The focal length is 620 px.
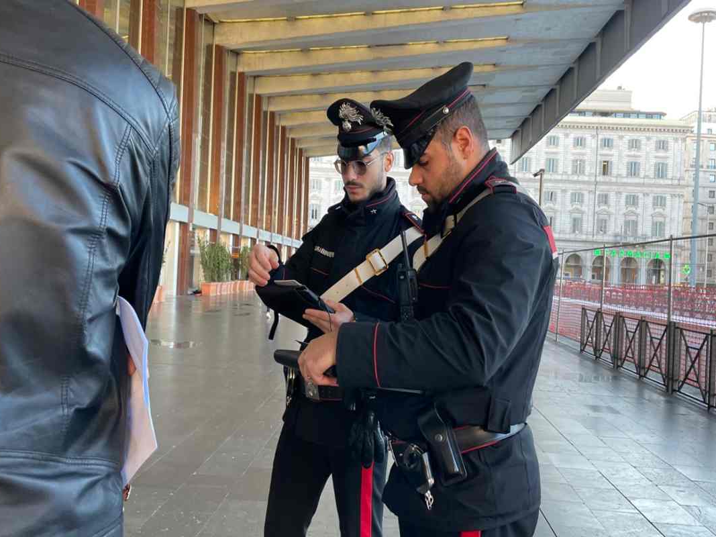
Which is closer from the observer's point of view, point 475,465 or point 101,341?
point 101,341

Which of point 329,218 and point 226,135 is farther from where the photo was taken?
point 226,135

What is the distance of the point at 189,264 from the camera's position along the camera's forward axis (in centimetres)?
2270

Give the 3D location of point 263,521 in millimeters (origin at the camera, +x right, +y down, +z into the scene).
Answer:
(-504, 1351, 3329)

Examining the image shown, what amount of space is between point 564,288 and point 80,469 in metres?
14.6

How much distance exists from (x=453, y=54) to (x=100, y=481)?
83.1 ft

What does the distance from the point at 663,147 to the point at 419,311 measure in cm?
8142

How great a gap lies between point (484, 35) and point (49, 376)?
75.4 feet

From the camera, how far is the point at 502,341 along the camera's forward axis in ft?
4.35

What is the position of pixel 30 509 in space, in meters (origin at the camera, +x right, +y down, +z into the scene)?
(-0.48, 0.35, 0.92)

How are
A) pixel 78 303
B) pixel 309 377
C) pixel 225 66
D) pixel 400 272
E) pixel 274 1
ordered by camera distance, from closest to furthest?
pixel 78 303, pixel 309 377, pixel 400 272, pixel 274 1, pixel 225 66

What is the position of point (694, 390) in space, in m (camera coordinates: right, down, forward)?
(4.17, 1.51, 7.72)

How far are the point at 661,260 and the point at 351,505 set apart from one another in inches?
280

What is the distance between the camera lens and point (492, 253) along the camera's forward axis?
1.36m

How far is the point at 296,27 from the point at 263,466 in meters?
21.1

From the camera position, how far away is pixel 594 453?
491cm

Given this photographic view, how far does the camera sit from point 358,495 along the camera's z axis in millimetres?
2246

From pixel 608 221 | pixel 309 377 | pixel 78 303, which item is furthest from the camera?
pixel 608 221

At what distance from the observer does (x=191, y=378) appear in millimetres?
6931

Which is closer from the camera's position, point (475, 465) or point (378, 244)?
point (475, 465)

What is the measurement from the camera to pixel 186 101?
21405mm

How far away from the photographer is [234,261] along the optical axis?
2559cm

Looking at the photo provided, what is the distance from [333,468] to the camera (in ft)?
7.49
